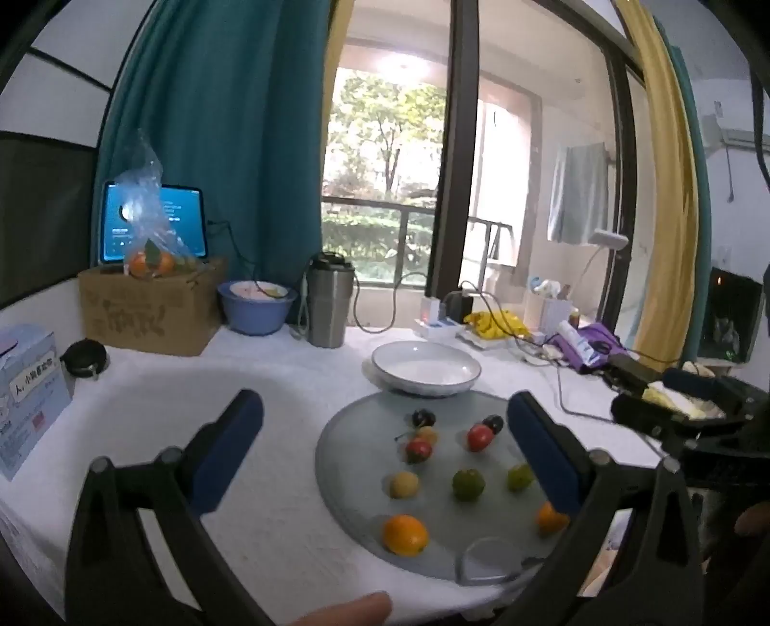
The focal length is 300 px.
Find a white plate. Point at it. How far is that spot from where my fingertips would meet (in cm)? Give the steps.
Where the fingertips would meet: pixel (381, 386), depth: about 13.1 cm
White plate: pixel (421, 368), depth: about 49.6 cm
Forward = object depth - fingertip depth = 49.6 - 13.1 = 36.5 cm
Right of the fingertips: about 6.8 cm
Down from the fingertips: about 6.6 cm
Straight-line distance = sqrt(forward^2 + right^2 + down^2) = sqrt(36.5^2 + 6.8^2 + 6.6^2) = 37.7 cm
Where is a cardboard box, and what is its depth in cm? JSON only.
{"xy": [172, 314], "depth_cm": 37.9}
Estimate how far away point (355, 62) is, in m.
0.61
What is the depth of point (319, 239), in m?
0.57
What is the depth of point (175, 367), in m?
0.37
